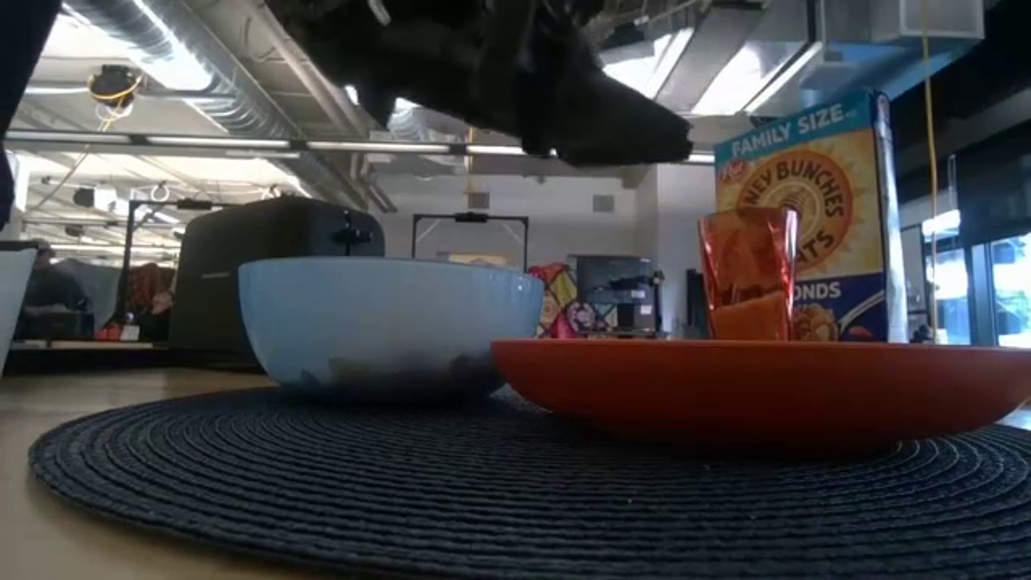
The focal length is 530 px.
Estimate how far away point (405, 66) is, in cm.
33.2
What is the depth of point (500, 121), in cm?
24.6
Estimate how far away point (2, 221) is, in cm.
39.8
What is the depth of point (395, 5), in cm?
35.1
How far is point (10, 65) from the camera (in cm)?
38.6
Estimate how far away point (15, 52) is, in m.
0.386
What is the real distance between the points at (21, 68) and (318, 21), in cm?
25.3
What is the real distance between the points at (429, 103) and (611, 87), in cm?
12.7
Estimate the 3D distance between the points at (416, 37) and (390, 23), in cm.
2.5
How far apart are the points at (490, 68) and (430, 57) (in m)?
0.100
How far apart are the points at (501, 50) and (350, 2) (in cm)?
14.9
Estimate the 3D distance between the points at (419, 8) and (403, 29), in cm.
3.8
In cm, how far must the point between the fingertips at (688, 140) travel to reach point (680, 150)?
2.2
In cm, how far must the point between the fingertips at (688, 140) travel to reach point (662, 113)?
3.3
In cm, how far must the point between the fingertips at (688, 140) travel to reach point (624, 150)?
4.7
